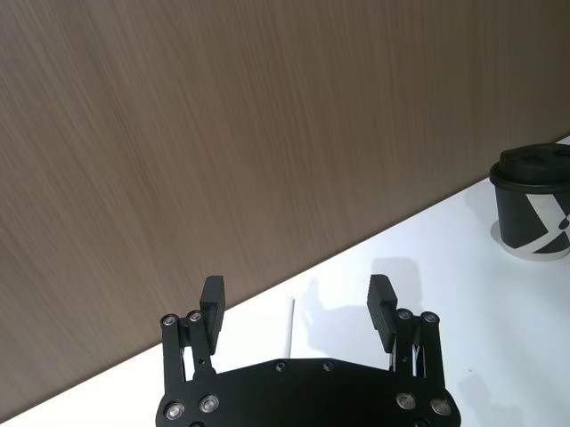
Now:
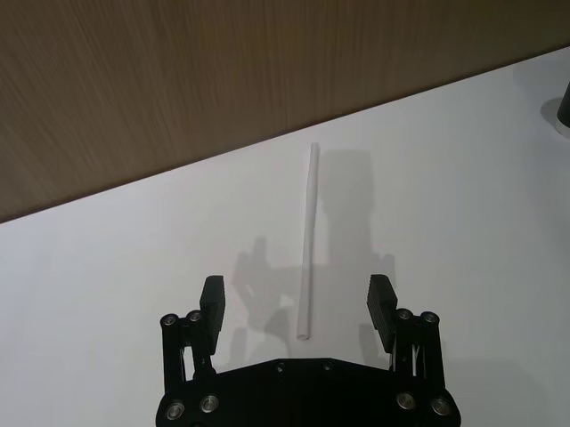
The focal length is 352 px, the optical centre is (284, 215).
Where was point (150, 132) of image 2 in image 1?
[149, 310]
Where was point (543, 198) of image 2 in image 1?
[496, 323]
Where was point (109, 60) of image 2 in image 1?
[112, 264]
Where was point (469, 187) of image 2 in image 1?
hidden
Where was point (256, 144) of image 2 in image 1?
[243, 303]
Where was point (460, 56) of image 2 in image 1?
[413, 194]
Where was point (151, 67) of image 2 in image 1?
[145, 262]
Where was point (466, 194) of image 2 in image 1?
hidden
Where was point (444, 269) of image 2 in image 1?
hidden
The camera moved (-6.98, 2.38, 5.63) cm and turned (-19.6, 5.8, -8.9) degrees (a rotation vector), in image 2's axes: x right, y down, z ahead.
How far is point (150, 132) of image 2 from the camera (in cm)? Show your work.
Same point in image 1: (149, 310)
Lens distortion: small
Without the rotation = (149, 310) rotated by (19.6, -5.8, 8.9) degrees = (106, 164)
Parallax in x = 106 − 150 = -44 px
Pixels from centre = 106 − 284 = -178 px
Depth = (focal length × move right − pixels from centre × move ahead) / parallax = (352 × (-6.98) − (-178) × 5.63) / (-44) = (-2456.96 − (-1002.14)) / (-44) = -1454.82 / (-44) = 33.1 cm
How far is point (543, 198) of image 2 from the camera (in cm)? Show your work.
Same point in image 1: (496, 323)
Lens distortion: small
Without the rotation = (496, 323) rotated by (19.6, -5.8, 8.9) degrees = (432, 223)
Parallax in x = 432 − 543 = -111 px
Pixels from centre = 432 − 284 = 148 px
Depth = (focal length × move right − pixels from centre × move ahead) / parallax = (352 × (-6.98) − 148 × 5.63) / (-111) = (-2456.96 − 833.24) / (-111) = -3290.2 / (-111) = 29.6 cm
